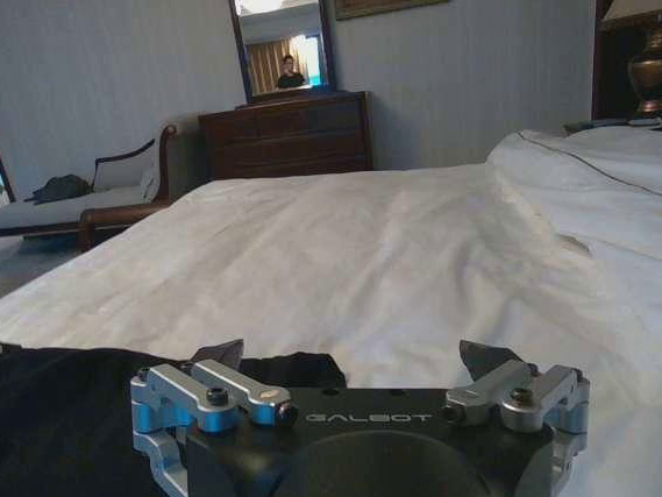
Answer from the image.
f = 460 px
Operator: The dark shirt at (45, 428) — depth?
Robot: Approximately 43.3 cm.
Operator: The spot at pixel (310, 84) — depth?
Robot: Approximately 339.3 cm.
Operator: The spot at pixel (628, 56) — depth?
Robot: Approximately 289.2 cm.
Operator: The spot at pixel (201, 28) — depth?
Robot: Approximately 339.5 cm.
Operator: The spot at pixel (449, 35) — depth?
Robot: Approximately 318.7 cm.
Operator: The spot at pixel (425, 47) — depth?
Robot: Approximately 323.4 cm.
